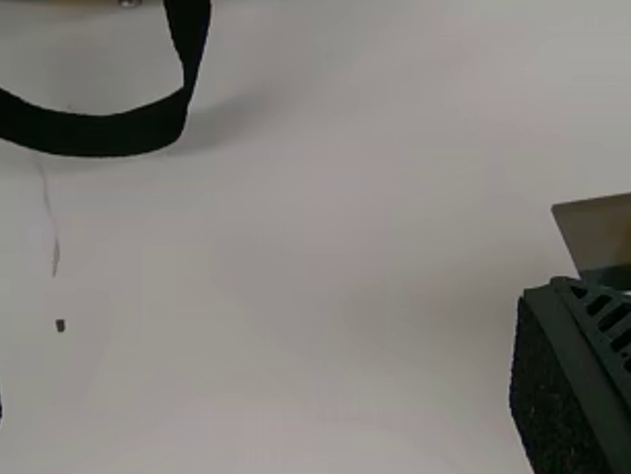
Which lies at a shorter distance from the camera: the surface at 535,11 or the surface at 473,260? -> The surface at 473,260.
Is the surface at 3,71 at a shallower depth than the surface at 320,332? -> No.
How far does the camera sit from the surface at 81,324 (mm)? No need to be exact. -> 351 millimetres.
